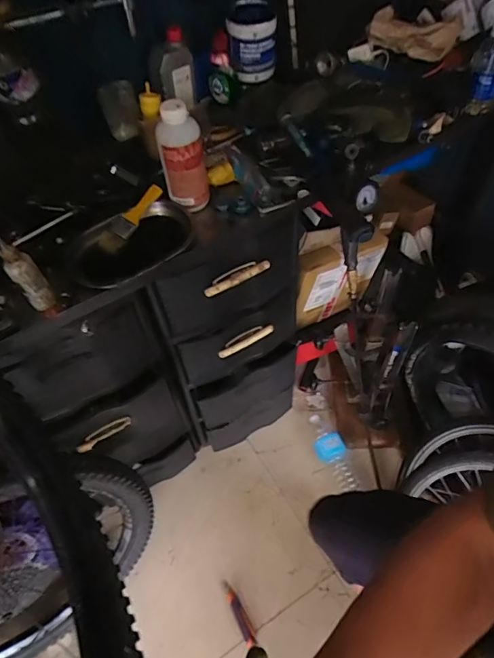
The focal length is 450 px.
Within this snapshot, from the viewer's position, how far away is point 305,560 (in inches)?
49.25

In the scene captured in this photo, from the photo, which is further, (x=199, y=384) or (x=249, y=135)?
(x=199, y=384)

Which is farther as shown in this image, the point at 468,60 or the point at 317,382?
the point at 317,382

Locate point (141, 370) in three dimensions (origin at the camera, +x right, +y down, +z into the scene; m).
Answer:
(-0.218, 0.086, 0.934)

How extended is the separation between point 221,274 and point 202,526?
831mm

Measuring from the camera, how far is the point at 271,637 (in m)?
1.146

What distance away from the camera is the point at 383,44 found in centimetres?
97.6

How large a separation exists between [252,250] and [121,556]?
0.778m

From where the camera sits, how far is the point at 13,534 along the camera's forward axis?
97.8 cm

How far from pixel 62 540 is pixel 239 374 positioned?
0.646 metres

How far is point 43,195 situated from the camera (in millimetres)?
847

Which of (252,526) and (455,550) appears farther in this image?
(252,526)

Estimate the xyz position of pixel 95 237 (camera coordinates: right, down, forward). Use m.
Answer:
(-0.261, -0.158, 0.778)

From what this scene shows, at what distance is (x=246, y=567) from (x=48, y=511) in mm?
833

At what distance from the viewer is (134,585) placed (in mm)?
1223

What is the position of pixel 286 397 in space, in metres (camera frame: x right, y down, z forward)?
(0.123, 0.214, 1.403)

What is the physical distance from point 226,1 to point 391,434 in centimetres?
118.2

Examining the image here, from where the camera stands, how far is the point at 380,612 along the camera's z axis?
33.2cm

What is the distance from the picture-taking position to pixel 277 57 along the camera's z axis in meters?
0.989

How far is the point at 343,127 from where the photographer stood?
2.866 feet

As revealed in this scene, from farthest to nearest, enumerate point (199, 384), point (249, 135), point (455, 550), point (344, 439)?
point (344, 439) → point (199, 384) → point (249, 135) → point (455, 550)

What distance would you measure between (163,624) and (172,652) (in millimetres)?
66

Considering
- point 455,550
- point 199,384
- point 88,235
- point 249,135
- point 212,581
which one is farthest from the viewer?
point 212,581
